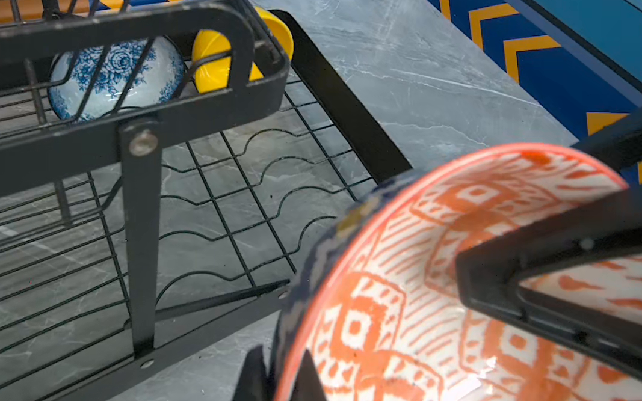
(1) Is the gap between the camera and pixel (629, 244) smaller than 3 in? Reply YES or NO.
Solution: NO
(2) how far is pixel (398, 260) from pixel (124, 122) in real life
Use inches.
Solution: ~3.5 in
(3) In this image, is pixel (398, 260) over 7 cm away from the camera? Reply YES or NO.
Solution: YES
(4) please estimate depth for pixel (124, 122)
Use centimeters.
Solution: ~10.3 cm
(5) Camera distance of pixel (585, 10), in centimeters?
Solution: ~59.3 cm
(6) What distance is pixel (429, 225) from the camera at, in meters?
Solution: ~0.131 m
